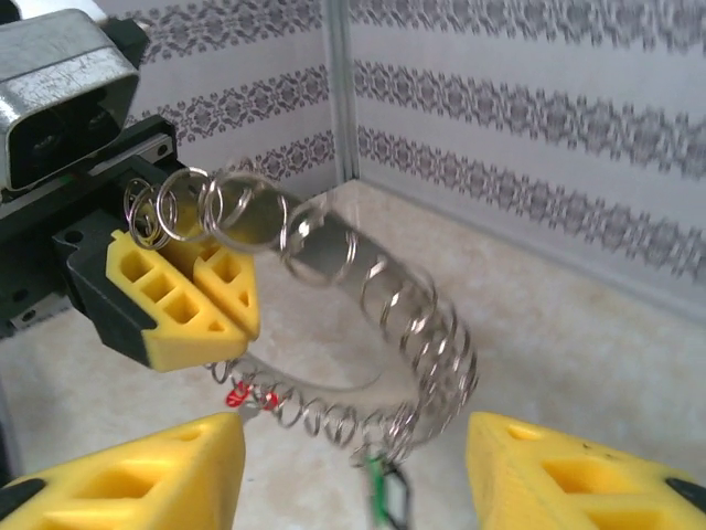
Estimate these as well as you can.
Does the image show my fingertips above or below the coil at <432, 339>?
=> below
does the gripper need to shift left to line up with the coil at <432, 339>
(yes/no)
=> no
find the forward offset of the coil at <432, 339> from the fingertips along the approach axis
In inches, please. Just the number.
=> 1.7
